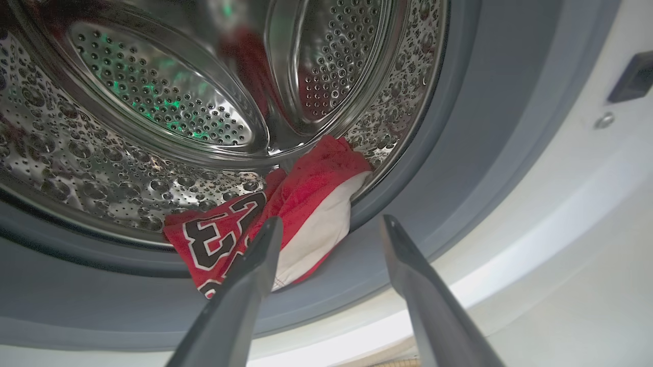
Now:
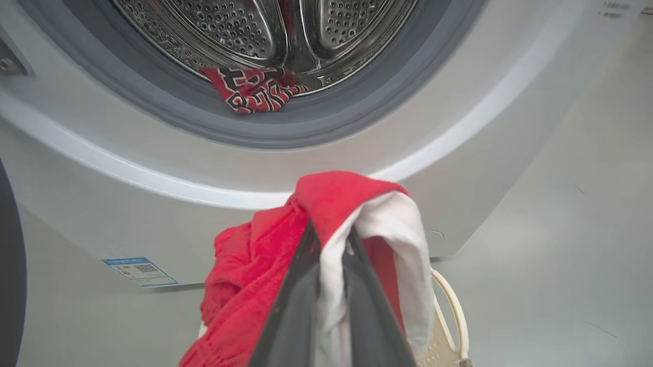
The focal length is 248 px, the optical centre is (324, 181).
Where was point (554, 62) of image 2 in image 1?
out of view
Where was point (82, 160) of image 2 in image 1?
out of view
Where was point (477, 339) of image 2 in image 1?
out of view
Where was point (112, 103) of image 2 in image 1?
[42, 364]
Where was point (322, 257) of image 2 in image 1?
moved
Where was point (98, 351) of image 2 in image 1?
out of view
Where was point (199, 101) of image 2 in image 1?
[156, 322]
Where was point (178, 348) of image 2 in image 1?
out of view
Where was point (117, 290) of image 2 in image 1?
out of view
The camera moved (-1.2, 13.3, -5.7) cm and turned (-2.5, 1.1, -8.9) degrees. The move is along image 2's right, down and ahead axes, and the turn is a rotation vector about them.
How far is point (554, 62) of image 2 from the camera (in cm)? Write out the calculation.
Match in image 1: out of view, so can't triangulate
Depth: about 18.2 cm
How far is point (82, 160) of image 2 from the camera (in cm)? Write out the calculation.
Match in image 1: out of view, so can't triangulate
Depth: about 20.0 cm
